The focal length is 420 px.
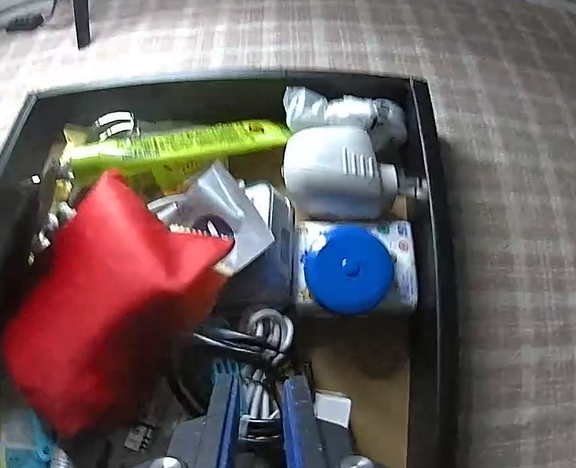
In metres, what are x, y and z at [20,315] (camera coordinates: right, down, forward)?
(-0.132, 0.038, 0.174)

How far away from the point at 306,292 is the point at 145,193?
0.128 meters

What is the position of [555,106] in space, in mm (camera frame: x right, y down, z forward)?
(259, -130, 334)

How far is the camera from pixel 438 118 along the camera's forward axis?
1.057ft

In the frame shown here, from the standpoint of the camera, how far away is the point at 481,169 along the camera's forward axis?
30.1 centimetres

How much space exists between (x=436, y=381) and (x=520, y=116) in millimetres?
262

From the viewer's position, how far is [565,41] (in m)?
0.384

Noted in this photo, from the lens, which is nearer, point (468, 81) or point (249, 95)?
point (249, 95)

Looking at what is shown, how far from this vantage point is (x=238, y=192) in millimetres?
227

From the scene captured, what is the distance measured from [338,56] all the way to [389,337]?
0.250 metres

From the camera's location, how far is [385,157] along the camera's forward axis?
28.9 cm

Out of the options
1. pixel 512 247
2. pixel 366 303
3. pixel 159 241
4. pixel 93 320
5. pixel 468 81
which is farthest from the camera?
pixel 468 81

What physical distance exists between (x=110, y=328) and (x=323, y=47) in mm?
313

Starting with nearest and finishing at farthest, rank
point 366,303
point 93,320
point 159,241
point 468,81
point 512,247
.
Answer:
point 93,320, point 159,241, point 366,303, point 512,247, point 468,81

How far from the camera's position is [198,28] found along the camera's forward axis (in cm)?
38.3

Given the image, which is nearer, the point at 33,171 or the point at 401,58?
the point at 33,171

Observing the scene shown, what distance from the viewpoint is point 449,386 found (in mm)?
191

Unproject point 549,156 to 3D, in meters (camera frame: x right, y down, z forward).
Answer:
(0.225, -0.072, 0.307)

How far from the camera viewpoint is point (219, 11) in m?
0.395

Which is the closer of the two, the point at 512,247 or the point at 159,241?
the point at 159,241

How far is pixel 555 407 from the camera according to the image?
221 mm

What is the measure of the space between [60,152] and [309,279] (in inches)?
9.68

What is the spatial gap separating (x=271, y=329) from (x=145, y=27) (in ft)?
1.180
